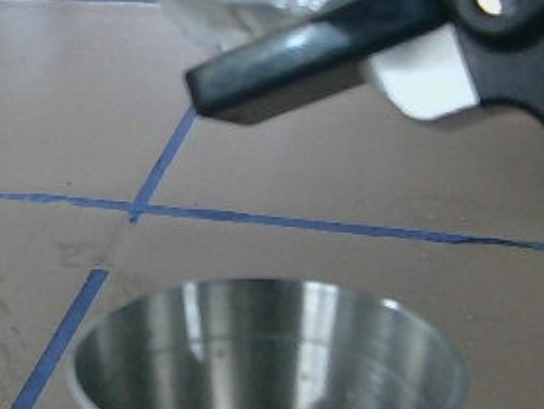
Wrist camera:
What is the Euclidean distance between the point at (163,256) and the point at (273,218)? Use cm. 8.1cm
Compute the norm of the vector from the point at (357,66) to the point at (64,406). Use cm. 35.0cm
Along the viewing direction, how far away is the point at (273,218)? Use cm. 58.6cm
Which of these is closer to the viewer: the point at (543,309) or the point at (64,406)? the point at (64,406)
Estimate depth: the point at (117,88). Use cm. 75.9cm
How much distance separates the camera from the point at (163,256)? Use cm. 54.7cm
